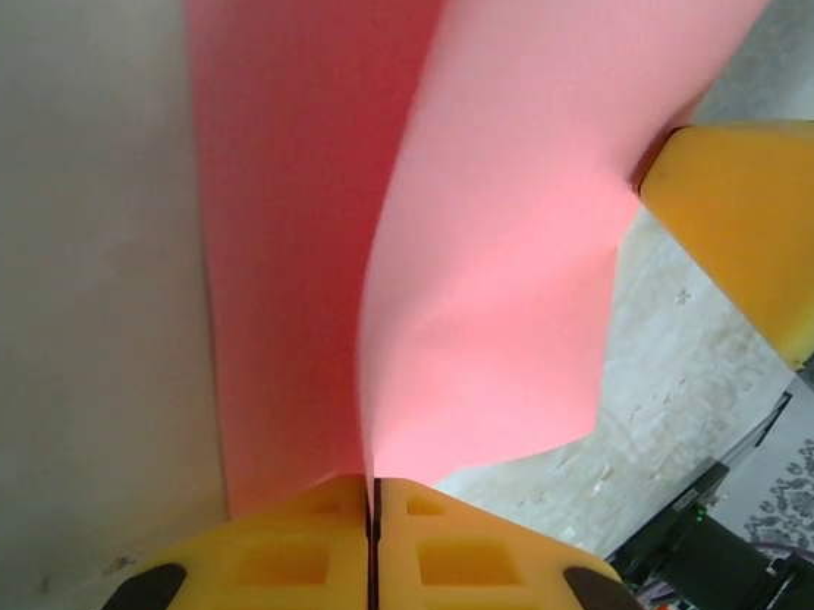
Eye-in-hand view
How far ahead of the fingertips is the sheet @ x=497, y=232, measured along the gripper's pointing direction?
0.021 m
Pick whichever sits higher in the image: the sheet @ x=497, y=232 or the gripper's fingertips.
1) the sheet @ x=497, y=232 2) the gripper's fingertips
1)
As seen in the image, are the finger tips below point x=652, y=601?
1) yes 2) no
2)
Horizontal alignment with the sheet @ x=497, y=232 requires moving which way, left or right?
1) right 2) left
1)
